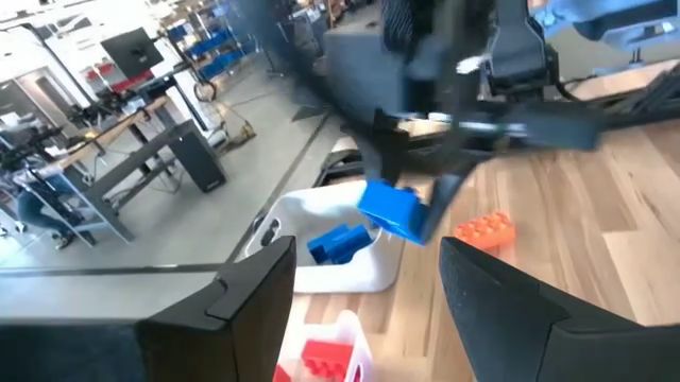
the orange block at <487, 232> is the destination; in depth from the camera, the blue block at <390, 206> goes farther
As viewed by the camera, the blue block at <390, 206> sits, relative to the gripper fingers, on the right.
In the image, the sideways direction away from the orange block at <487, 232> for the gripper is left.
